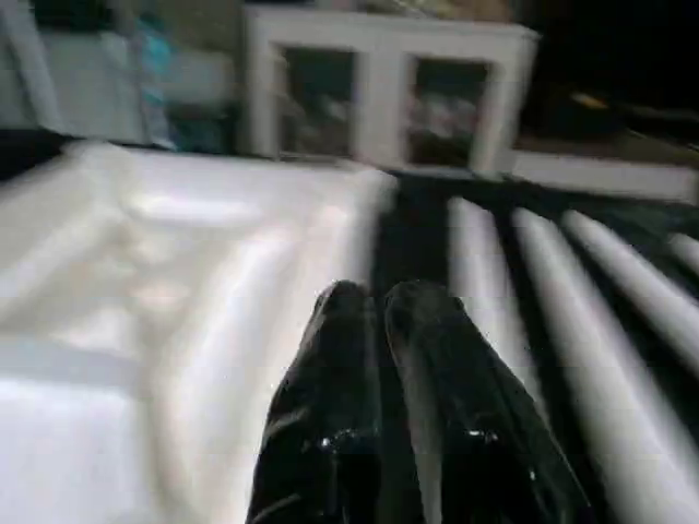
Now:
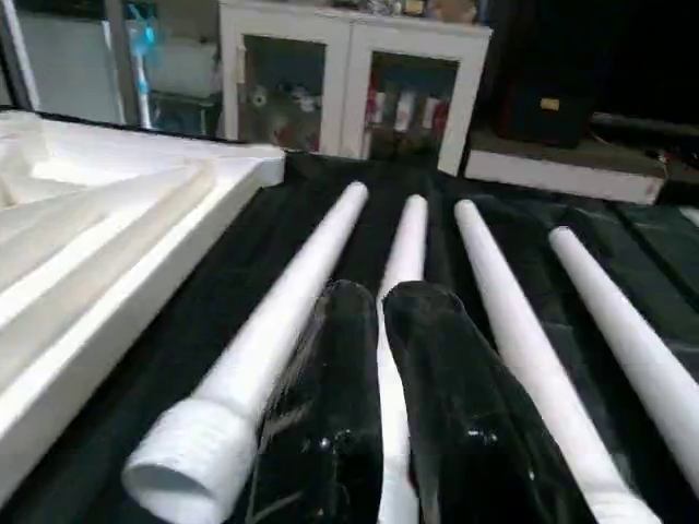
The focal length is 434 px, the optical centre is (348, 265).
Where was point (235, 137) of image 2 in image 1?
[270, 149]
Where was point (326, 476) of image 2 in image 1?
on the gripper
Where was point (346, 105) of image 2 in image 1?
[380, 112]
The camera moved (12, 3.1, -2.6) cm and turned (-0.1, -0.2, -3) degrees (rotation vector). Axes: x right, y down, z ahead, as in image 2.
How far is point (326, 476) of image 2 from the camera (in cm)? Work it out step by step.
Match in image 1: it moves with the camera, so can't triangulate
Depth by eye ~ 6.2 cm
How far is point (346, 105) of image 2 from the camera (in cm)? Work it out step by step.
Match in image 1: (380, 112)
Lens distortion: small
Without the rotation = (380, 112) rotated by (0.1, 0.2, 3) degrees = (390, 113)
Disparity in x = 390 - 346 = 44 px
Pixels from centre = 390 - 348 = 42 px
Depth = (focal length * move right - pixels from centre * move ahead) / disparity = (434 * 12 - 42 * (-2.6)) / 44 = (5208 - (-109.2)) / 44 = 5317.2 / 44 = 120.8 cm
